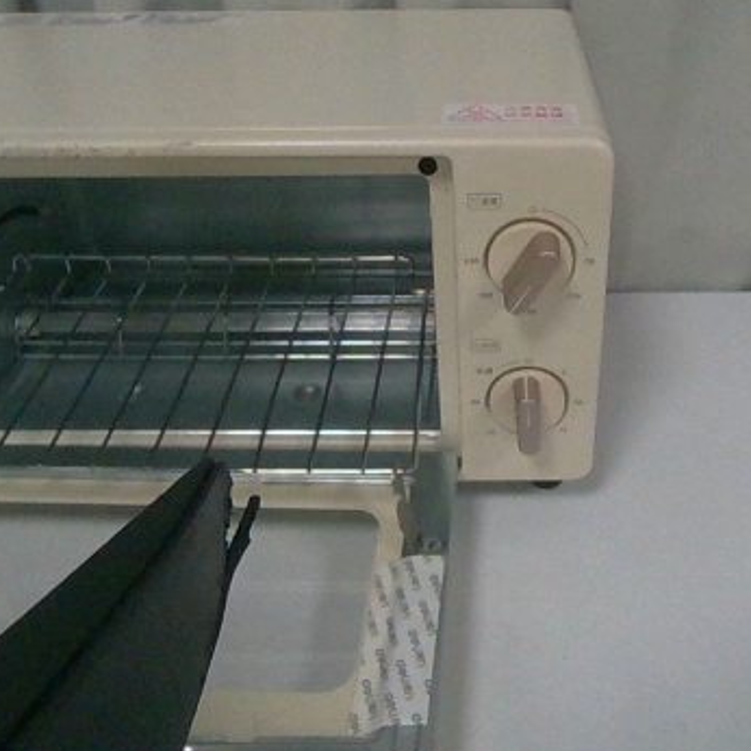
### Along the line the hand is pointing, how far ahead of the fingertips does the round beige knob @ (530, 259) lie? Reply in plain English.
To be level with the round beige knob @ (530, 259), the gripper must still advance 8.9 in.

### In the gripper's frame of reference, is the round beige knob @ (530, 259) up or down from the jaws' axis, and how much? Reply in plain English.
The up/down offset of the round beige knob @ (530, 259) from the tool axis, in the gripper frame, is 3.9 in down.

